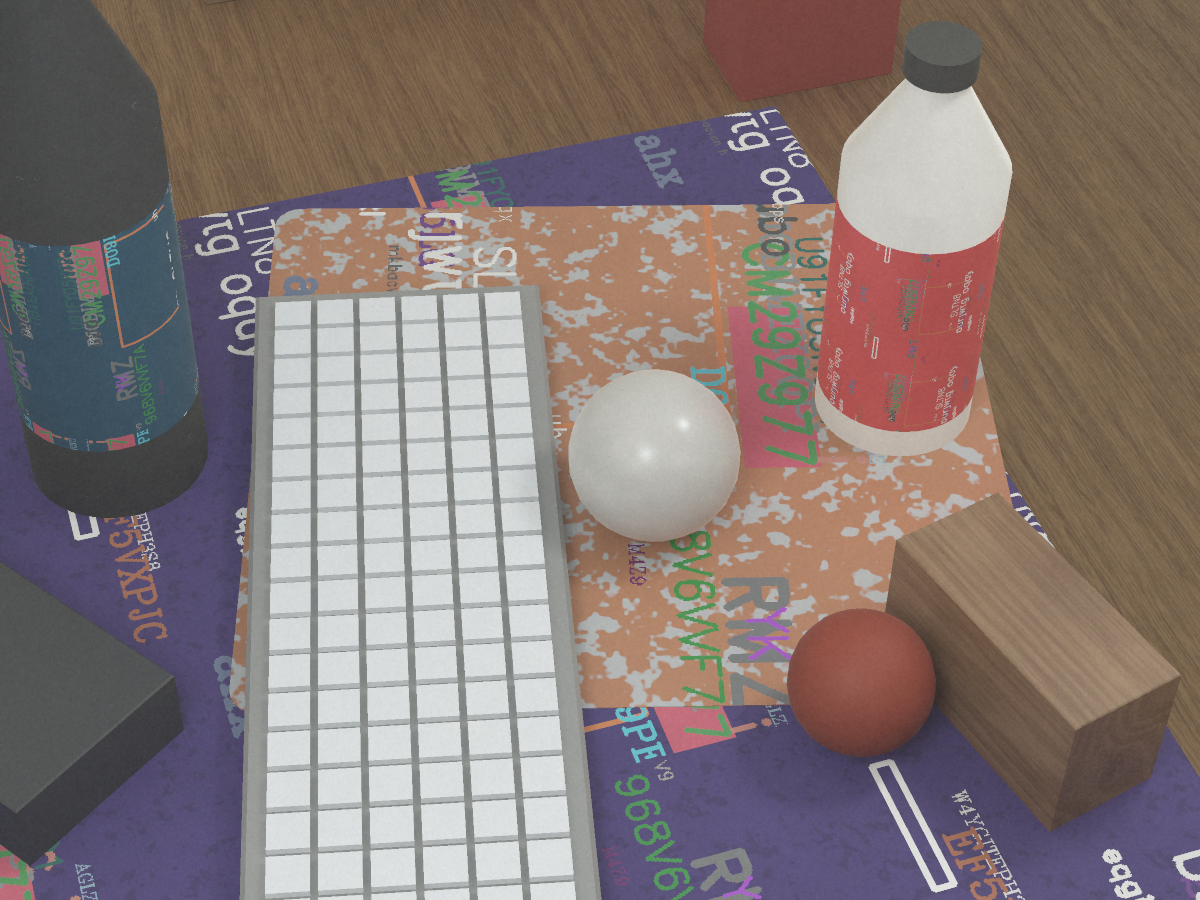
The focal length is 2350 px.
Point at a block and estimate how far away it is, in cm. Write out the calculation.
Location: (1032, 660)
Edge pixels: (915, 531), (1141, 782)
Size in pixels = sqrt((1141 - 915)**2 + (782 - 531)**2) = 338 px
Real size ~ 12.8 cm
Distance = focal length * real size / size in pixels = 2350 * 12.8 / 338 = 89.0 cm
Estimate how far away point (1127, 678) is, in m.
0.861
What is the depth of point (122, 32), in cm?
279.8
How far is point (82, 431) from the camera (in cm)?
95.9
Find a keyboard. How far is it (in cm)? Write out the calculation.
Location: (410, 607)
Edge pixels: (248, 592), (569, 592)
Size in pixels = 569 - 248 = 321 px
Real size ~ 12.9 cm
Distance = focal length * real size / size in pixels = 2350 * 12.9 / 321 = 94.4 cm
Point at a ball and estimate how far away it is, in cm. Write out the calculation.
Location: (861, 682)
Edge pixels: (787, 682), (935, 682)
Size in pixels = 935 - 787 = 148 px
Real size ~ 5.6 cm
Distance = focal length * real size / size in pixels = 2350 * 5.6 / 148 = 88.9 cm
